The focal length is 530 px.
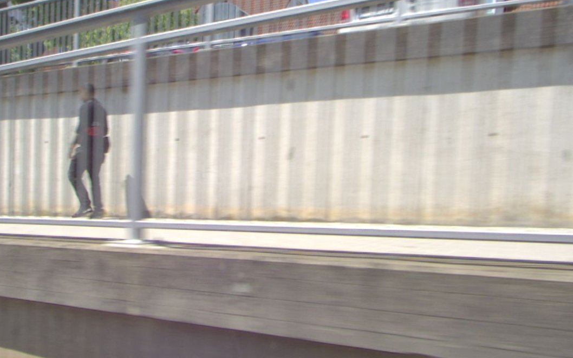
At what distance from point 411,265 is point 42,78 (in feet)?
8.08

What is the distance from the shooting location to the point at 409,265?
2.36m

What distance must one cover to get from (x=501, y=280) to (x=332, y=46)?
46.2 inches

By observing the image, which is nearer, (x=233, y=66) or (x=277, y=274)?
(x=277, y=274)

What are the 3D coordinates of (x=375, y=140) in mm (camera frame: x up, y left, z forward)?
(395, -932, 6037)

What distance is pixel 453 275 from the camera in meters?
2.11

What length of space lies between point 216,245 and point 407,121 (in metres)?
3.33

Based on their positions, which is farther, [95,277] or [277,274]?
[95,277]

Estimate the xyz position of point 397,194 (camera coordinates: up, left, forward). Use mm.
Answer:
(-163, -1152, 5924)

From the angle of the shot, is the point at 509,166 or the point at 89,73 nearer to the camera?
the point at 89,73

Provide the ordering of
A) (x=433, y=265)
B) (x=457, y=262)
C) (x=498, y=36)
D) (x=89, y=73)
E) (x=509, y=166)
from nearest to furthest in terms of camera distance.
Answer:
(x=498, y=36)
(x=433, y=265)
(x=457, y=262)
(x=89, y=73)
(x=509, y=166)

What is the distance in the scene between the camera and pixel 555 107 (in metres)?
5.40

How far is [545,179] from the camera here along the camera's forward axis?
5.45 meters

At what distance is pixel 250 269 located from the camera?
2423 mm

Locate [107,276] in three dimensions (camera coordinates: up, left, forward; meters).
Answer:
(-0.51, 0.97, 2.76)

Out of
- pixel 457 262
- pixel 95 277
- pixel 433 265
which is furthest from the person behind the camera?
pixel 95 277

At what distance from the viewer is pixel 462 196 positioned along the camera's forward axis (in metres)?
5.70

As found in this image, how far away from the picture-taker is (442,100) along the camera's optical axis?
5.80 meters

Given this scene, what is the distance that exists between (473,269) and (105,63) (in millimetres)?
2197

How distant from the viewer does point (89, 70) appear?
3.09m

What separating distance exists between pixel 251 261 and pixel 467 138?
3851 millimetres

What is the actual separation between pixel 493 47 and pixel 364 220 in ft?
12.9

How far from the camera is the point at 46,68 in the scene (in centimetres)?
326
